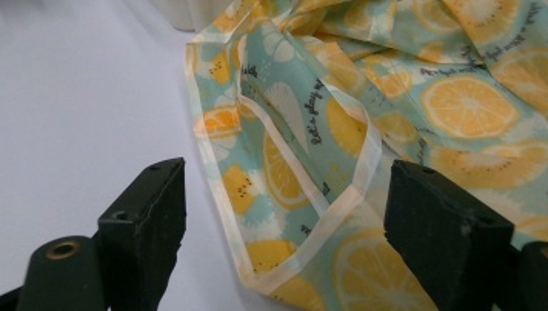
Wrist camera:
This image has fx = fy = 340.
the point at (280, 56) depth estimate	159 millimeters
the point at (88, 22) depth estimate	301 millimeters
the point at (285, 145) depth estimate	163 millimeters
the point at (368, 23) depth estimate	231 millimeters
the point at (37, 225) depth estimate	177 millimeters
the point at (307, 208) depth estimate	150 millimeters
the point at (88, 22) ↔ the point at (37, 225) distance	210 millimeters
